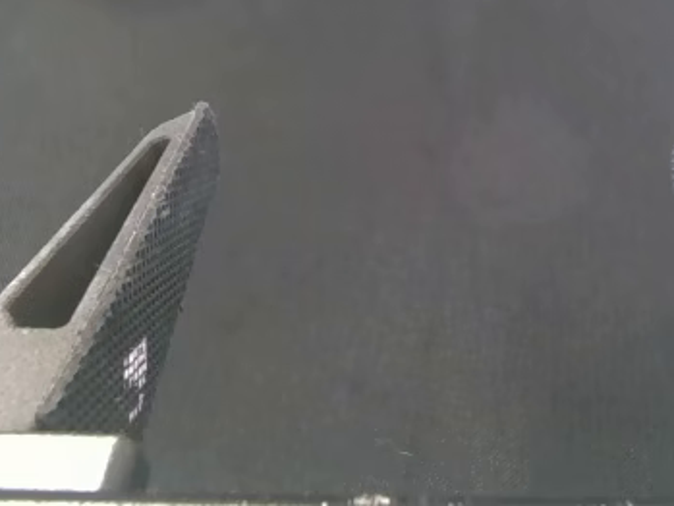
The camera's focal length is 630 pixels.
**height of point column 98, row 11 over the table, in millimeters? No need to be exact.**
0

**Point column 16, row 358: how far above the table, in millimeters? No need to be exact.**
208

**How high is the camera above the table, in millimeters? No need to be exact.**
281

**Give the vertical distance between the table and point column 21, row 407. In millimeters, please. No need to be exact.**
209

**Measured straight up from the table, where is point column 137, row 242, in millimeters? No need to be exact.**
202

